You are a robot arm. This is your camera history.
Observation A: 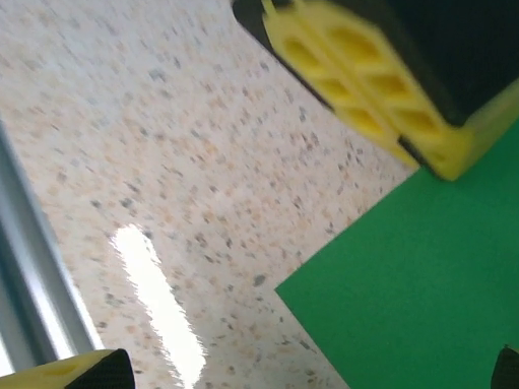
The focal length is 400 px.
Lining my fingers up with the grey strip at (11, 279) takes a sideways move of 120 mm to the left.
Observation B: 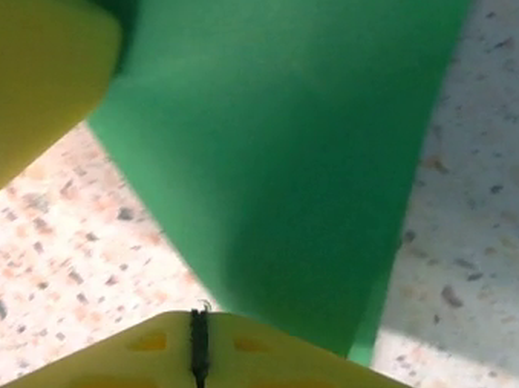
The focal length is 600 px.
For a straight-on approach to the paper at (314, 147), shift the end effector 17 mm to the right and 29 mm up.
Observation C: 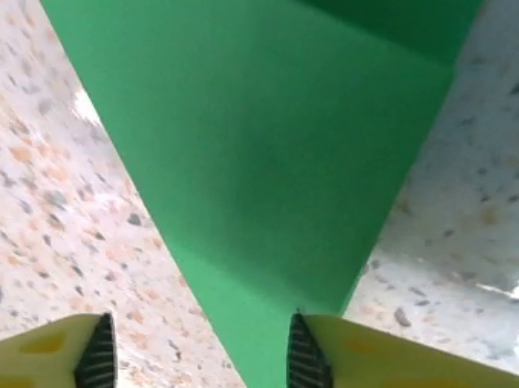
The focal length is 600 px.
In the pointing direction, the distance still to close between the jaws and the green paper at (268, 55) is 32 mm.
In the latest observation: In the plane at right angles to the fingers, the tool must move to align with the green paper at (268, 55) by 12 mm to the right and 36 mm up.
